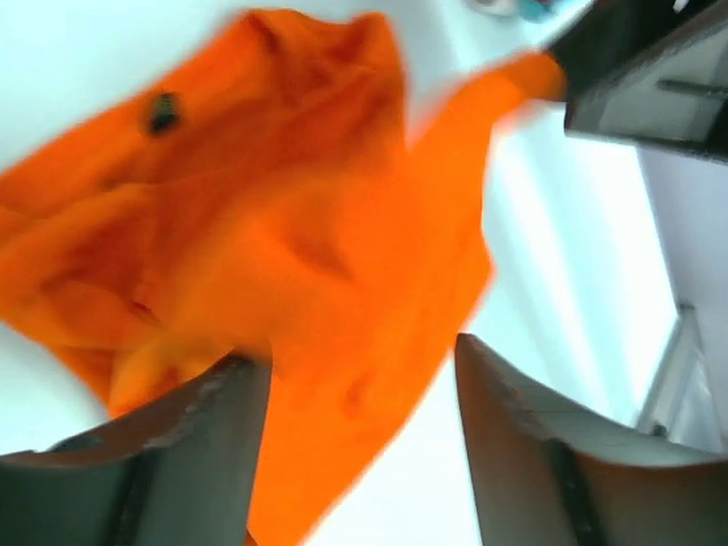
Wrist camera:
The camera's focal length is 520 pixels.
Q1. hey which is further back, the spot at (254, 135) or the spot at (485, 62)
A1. spot at (485, 62)

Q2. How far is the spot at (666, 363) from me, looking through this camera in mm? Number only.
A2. 682

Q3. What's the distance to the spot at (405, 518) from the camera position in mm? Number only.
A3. 329

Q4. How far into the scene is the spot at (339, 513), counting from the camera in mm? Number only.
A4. 291

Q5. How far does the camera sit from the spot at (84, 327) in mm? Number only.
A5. 188

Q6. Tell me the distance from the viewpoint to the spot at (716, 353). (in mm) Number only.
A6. 776

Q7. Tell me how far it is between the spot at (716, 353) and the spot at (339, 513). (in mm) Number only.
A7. 733

